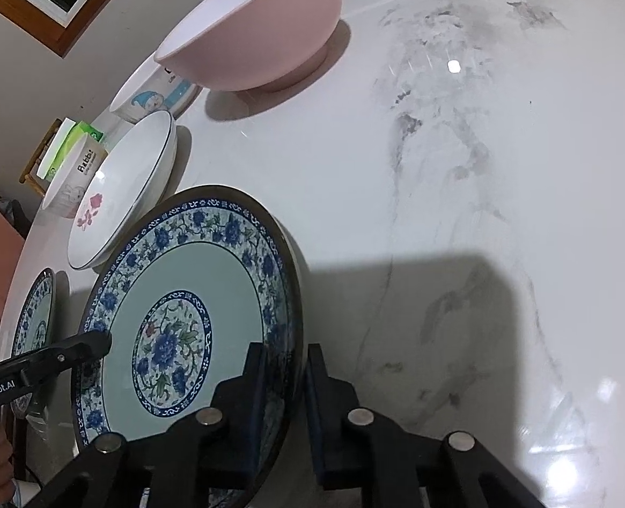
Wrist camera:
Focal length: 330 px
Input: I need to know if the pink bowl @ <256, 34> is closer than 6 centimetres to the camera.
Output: nope
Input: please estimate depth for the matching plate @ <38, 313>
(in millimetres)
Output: Its depth is about 322 millimetres.
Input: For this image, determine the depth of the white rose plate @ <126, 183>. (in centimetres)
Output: It's 30.7 centimetres away.
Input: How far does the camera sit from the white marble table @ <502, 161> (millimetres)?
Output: About 122 millimetres from the camera.
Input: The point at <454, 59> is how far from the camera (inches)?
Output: Depth: 6.2 inches.
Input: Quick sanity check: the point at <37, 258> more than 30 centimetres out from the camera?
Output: yep
